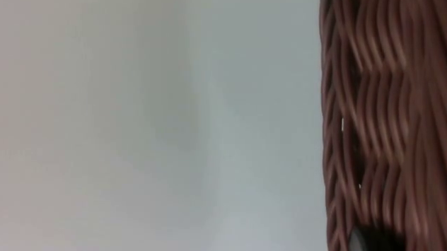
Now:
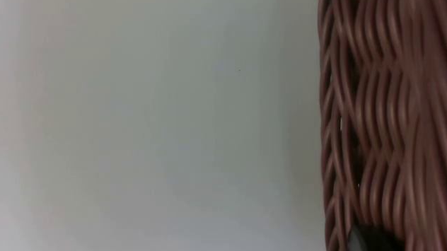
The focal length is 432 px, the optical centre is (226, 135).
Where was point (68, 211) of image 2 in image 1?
out of view
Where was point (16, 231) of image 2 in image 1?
out of view
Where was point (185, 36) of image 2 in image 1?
out of view
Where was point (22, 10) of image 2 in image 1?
out of view
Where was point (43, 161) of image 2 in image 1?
out of view
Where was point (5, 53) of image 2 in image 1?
out of view
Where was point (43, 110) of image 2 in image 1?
out of view
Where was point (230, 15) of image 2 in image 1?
out of view
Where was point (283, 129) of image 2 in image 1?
out of view
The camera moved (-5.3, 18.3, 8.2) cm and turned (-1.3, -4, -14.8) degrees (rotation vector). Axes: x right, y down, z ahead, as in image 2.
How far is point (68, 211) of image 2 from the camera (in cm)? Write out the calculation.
Match in image 1: out of view, so can't triangulate
Depth by eye ≈ 25.1 cm
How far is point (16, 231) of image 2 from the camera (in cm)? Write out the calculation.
Match in image 1: out of view, so can't triangulate
Depth by eye ≈ 24.0 cm
